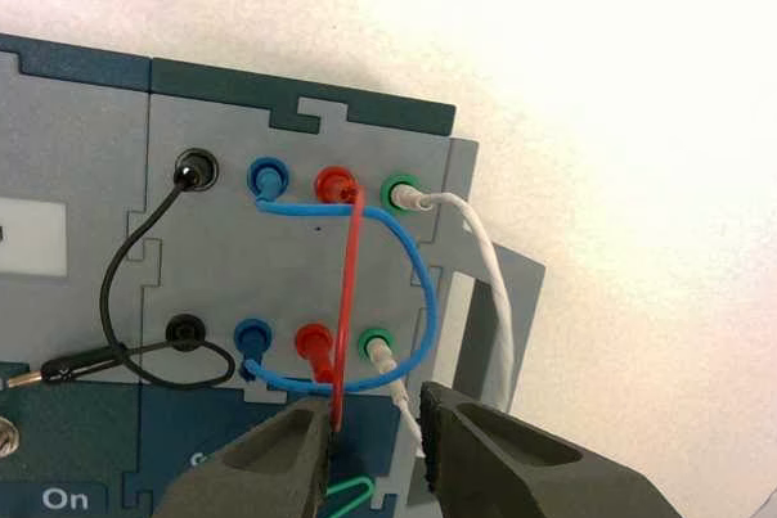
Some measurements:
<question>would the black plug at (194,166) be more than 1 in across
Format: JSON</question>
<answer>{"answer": false}</answer>
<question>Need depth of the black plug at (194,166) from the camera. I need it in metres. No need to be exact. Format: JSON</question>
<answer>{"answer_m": 0.17}</answer>
